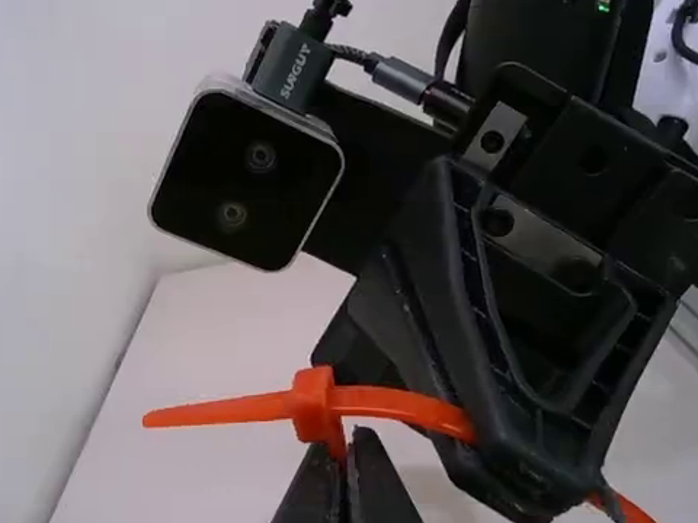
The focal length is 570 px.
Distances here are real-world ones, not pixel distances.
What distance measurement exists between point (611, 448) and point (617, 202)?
1.467 ft

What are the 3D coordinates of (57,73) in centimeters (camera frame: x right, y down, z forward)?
(-40.7, -26.3, 77.8)

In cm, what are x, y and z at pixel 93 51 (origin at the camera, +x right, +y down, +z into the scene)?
(-36.7, -30.2, 80.1)

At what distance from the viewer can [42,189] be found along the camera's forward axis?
2.260 ft

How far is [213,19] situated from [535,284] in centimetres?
80.0

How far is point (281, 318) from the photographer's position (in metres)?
0.809

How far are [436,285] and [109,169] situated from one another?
89.5cm

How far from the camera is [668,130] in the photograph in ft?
0.787

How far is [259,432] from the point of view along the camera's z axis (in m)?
0.615

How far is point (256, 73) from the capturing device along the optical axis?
15.2 centimetres

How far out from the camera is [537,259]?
13.2 centimetres

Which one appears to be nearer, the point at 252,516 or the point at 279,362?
the point at 252,516

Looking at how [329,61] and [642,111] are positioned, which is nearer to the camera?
[329,61]

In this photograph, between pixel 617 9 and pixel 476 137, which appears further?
pixel 617 9

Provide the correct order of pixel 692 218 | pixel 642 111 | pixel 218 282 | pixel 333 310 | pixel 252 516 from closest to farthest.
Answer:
1. pixel 692 218
2. pixel 642 111
3. pixel 252 516
4. pixel 333 310
5. pixel 218 282

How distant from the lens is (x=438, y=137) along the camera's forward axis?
6.24 inches

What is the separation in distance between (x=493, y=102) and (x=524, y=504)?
0.344ft

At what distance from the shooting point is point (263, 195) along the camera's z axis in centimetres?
14.8

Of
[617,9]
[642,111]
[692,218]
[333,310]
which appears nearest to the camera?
[692,218]

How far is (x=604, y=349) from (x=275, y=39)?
0.106 meters

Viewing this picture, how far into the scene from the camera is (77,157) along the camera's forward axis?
79.7 cm

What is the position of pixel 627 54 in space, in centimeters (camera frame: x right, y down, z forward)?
(10.8, -8.0, 21.9)
